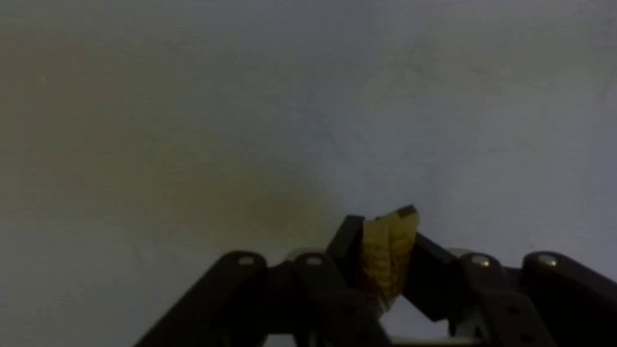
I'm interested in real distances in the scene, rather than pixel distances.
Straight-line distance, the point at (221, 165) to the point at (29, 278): 3.7in.
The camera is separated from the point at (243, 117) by 6.8in.
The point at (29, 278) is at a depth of 7.1in.
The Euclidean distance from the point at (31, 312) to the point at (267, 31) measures 6.0in.
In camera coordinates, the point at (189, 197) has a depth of 6.9in.
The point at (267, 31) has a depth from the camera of 6.7in.
